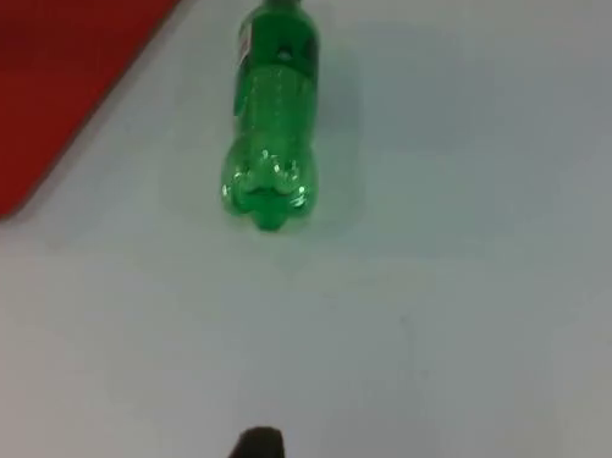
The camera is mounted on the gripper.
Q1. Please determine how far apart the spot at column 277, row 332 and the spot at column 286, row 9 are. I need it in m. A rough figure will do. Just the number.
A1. 0.24

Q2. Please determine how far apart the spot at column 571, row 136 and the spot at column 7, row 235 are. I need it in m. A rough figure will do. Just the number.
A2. 0.40

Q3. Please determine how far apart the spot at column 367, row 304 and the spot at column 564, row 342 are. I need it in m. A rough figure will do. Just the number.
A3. 0.12

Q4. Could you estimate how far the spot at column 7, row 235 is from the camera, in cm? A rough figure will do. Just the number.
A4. 48

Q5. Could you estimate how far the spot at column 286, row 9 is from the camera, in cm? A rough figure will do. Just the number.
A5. 54

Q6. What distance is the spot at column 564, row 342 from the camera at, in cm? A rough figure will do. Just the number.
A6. 44

